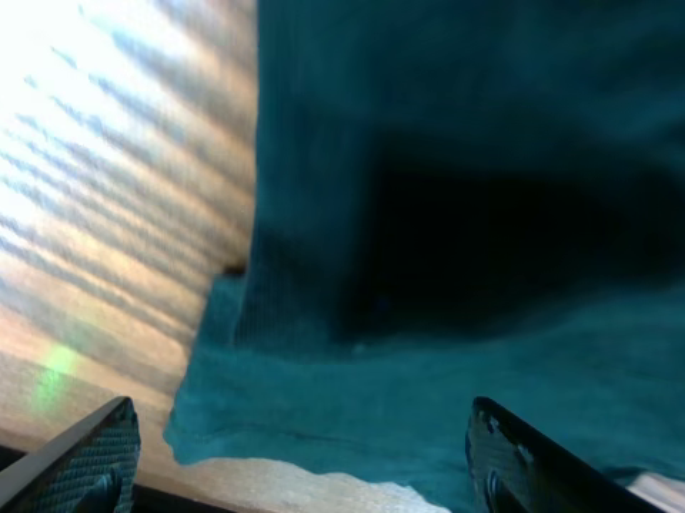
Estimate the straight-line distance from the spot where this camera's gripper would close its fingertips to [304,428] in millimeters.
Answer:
52

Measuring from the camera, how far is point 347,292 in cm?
9.5

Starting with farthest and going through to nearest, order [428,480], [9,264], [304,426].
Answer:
[428,480] → [304,426] → [9,264]

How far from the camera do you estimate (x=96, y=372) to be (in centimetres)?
12.3

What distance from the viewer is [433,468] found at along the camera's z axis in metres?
0.161

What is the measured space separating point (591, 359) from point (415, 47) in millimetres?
85

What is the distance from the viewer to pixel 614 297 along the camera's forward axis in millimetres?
95

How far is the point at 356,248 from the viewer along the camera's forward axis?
0.087 meters

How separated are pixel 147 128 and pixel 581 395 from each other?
0.118m

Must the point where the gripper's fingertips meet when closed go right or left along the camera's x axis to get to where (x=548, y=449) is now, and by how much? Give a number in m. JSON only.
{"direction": "right", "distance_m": 0.040}

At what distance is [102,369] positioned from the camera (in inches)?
4.78

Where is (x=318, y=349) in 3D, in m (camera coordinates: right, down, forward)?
(-0.006, 0.022, 0.108)

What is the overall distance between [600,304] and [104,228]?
98 mm

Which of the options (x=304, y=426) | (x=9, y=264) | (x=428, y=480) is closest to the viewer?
(x=9, y=264)

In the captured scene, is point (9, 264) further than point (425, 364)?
No

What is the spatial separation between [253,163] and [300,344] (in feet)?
0.161

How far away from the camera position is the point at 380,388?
0.122 metres

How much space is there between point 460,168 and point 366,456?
116mm

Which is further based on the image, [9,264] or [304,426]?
[304,426]

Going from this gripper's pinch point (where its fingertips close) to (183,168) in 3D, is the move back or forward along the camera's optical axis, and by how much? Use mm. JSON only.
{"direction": "back", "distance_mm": 21}

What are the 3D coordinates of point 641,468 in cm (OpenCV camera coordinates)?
(9.4, 6.7, 15.2)

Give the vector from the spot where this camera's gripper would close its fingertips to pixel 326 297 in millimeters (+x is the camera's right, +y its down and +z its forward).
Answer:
(5, -26, 2)

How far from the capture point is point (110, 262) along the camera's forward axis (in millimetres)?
90

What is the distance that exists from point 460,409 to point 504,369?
0.023 m

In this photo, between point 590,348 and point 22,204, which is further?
point 590,348

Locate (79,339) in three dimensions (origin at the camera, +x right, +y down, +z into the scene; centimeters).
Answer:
(-6.6, 2.1, 11.1)

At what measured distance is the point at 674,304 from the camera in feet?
0.312
